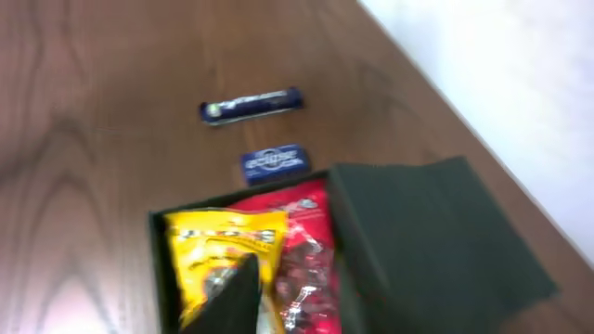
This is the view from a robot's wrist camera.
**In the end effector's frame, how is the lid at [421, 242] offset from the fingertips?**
Right 0.140 metres, then down 0.144 metres, then forward 0.196 metres

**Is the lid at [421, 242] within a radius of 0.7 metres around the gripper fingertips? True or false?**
True

